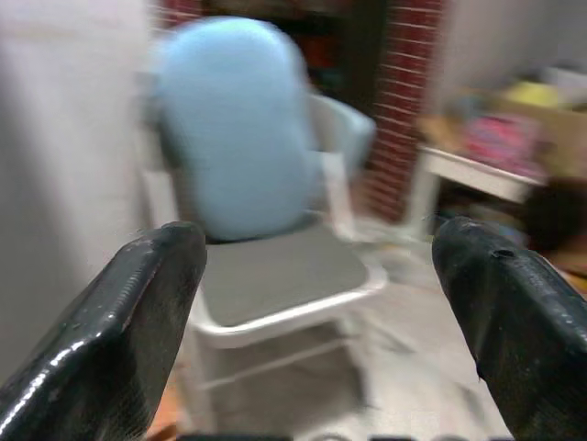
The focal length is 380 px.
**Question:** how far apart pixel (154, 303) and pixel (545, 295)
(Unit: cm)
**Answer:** About 6.9 cm

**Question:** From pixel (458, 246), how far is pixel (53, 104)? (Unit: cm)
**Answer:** About 91.3 cm

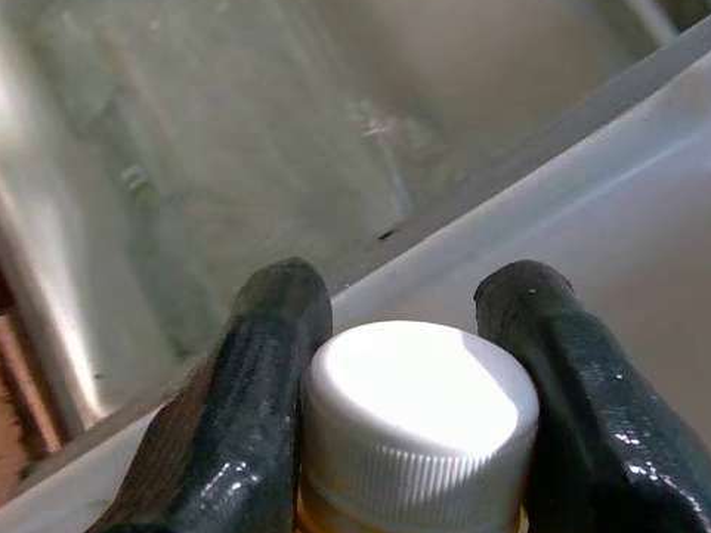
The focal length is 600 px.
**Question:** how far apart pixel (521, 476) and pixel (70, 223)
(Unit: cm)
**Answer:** About 44.0 cm

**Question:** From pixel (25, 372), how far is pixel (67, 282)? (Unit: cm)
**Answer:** About 6.5 cm

